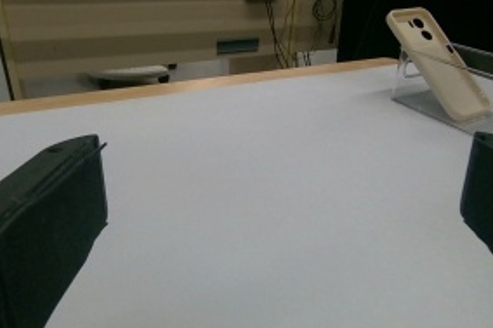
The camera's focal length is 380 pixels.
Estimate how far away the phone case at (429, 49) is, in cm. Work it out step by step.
True size ≈ 17.2 cm
Edge pixels: (401, 8), (476, 117)
Size in pixels = sqrt((476 - 401)^2 + (117 - 8)^2) = 132 px
Depth = focal length * true size / size in pixels = 380 * 17.2 / 132 = 49.5 cm
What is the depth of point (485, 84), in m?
0.468
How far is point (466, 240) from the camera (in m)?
0.262
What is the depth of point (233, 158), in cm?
34.5
